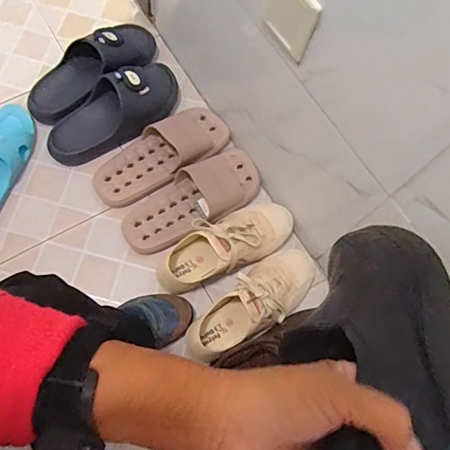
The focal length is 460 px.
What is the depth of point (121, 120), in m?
0.81
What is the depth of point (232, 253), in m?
0.73
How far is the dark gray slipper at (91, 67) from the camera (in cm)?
86.3
